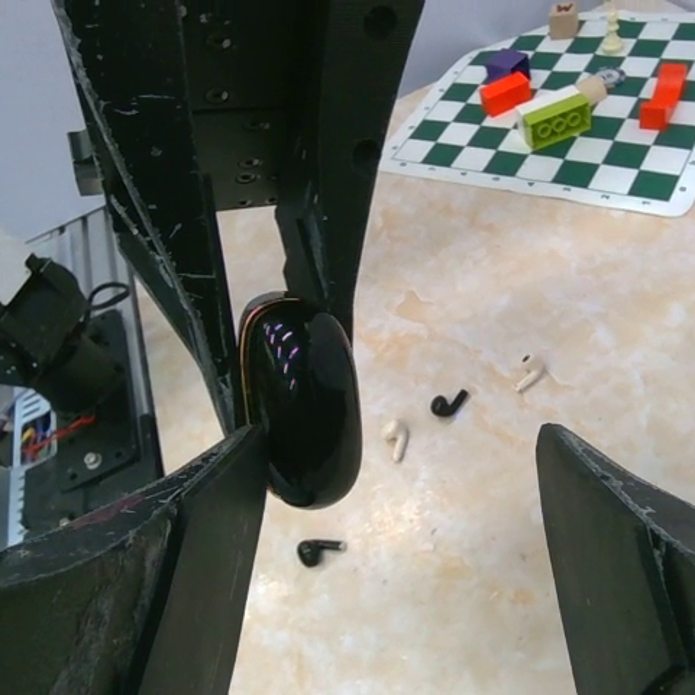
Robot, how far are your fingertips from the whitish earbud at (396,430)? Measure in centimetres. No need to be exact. Around 32 cm to the whitish earbud at (396,430).
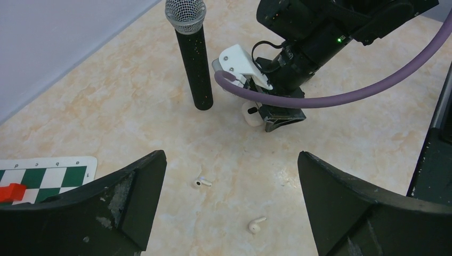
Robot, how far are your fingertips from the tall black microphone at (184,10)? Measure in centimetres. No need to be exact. Around 21 cm to the tall black microphone at (184,10).
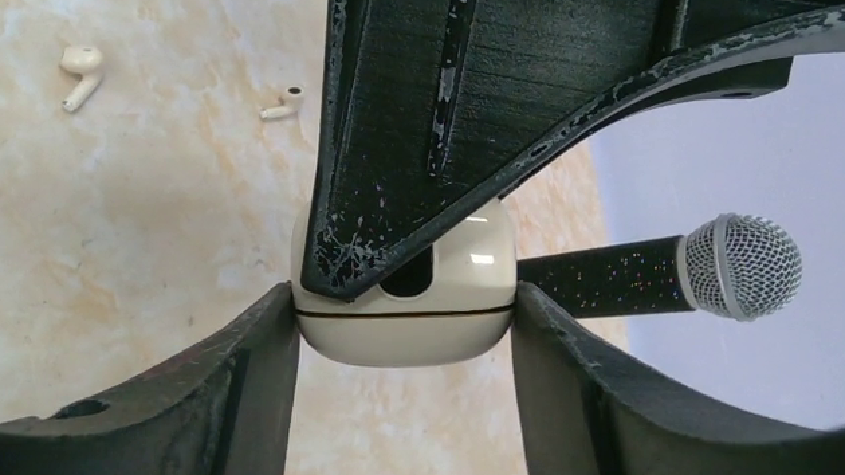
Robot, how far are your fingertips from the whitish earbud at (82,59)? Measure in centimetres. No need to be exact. Around 22 cm to the whitish earbud at (82,59).
